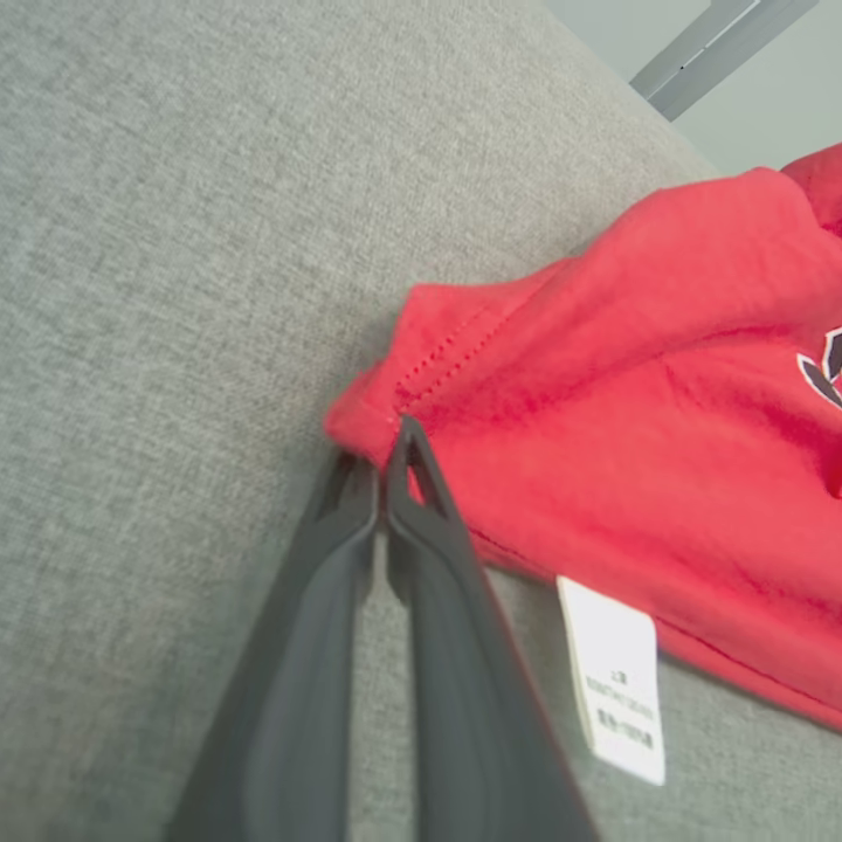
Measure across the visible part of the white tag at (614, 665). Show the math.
True size ≈ 3.3 cm
Edge pixels: (604, 596), (632, 774)
Apparent size = √((632 - 604)² + (774 - 596)²) = 180 px
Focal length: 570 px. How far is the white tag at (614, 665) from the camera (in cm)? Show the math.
Distance from the camera = focal length · true size / apparent size = 570 · 3.3 / 180 = 10.4 cm
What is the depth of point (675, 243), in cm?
14.9
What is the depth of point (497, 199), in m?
0.163
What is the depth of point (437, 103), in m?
0.167
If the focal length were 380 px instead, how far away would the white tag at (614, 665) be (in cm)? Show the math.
Distance from the camera = focal length · true size / apparent size = 380 · 3.3 / 180 = 7.0 cm
